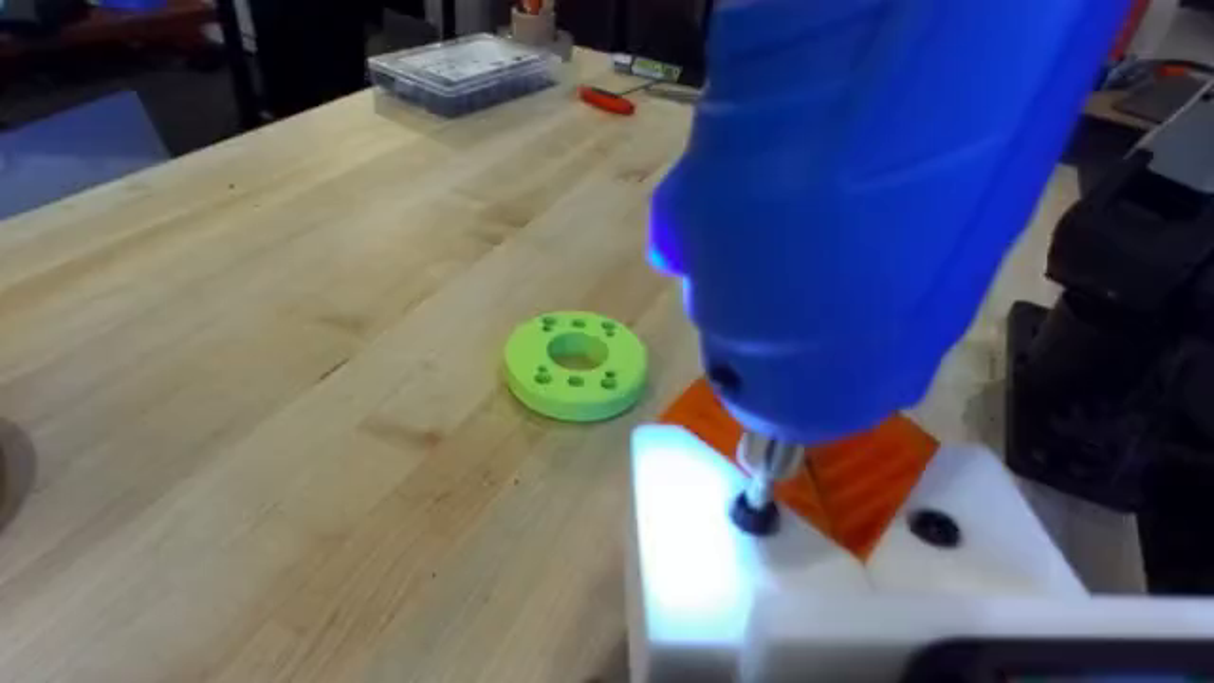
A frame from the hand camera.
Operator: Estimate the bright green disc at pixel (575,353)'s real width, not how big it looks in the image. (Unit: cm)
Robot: 8.4 centimetres
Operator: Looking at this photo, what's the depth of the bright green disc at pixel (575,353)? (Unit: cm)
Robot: 44.0 centimetres
